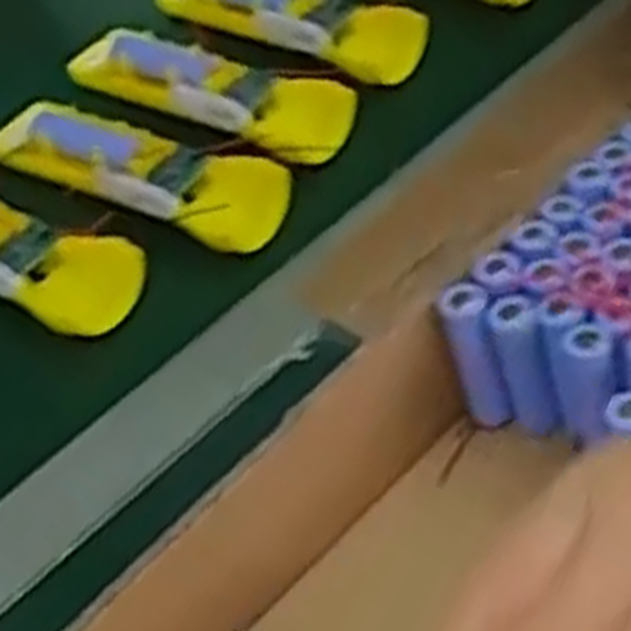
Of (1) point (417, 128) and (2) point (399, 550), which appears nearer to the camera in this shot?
(2) point (399, 550)

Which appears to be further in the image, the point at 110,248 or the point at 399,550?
the point at 110,248

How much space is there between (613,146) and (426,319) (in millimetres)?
118

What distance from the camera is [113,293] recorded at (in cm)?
57.3

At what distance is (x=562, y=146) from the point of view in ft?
2.063

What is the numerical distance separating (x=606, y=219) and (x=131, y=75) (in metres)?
0.296

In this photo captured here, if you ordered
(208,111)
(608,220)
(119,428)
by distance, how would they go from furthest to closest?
(208,111) → (119,428) → (608,220)

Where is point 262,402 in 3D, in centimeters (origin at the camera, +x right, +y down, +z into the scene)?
(-2.3, 3.8, 54.7)

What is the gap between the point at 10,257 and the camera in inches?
23.06

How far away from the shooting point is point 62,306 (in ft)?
1.861

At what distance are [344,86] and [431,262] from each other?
119 millimetres

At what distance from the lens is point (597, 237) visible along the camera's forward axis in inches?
19.17

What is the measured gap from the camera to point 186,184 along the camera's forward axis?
0.608 metres

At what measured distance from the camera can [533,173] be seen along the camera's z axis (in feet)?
2.053

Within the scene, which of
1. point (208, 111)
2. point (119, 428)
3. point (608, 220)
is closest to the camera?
point (608, 220)

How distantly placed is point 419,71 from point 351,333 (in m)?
0.183

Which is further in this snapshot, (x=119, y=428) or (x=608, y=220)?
(x=119, y=428)

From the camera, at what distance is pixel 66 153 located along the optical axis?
63.2 centimetres

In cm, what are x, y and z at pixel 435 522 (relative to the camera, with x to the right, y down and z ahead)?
(4.8, 8.4, 50.3)

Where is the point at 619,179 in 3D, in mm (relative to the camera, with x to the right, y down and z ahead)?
(123, -55, 506)

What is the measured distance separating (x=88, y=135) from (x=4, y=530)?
0.688 ft

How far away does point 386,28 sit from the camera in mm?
674
